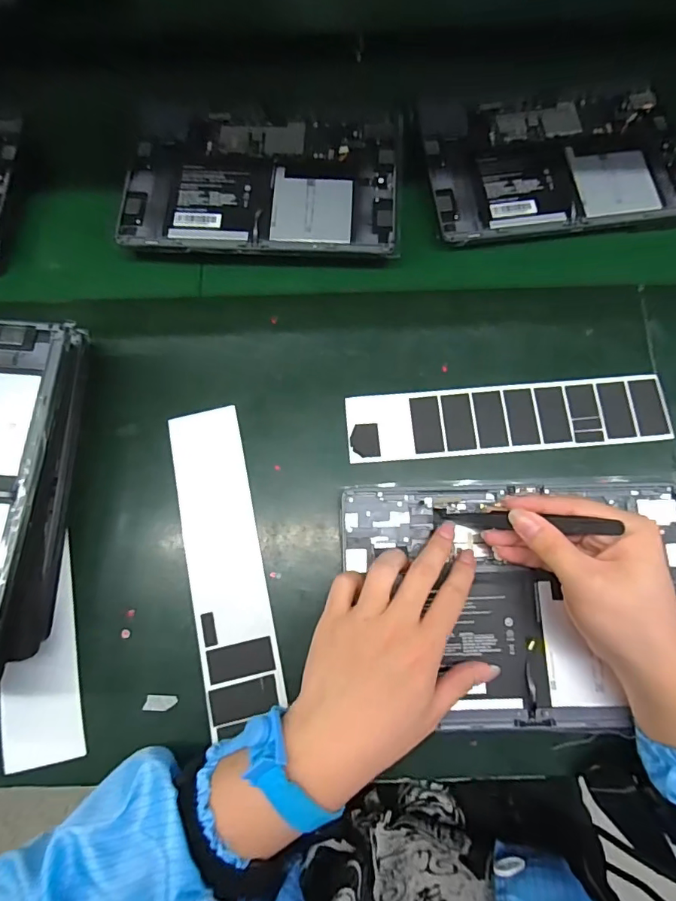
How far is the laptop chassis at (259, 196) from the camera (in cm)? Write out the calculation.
Edges: (124, 182), (398, 188)
Physical size ~ 26.0 cm
Apparent size = sqrt((398 - 124)**2 + (188 - 182)**2) = 274 px
Focal length ~ 470 px
Distance from the camera = focal length * physical size / apparent size = 470 * 26.0 / 274 = 44.6 cm
